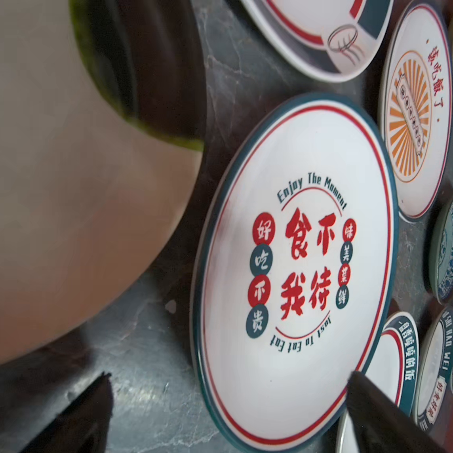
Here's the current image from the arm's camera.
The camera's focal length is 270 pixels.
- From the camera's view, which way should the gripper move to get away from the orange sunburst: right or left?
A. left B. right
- A
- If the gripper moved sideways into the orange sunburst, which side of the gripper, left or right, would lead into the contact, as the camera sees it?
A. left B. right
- B
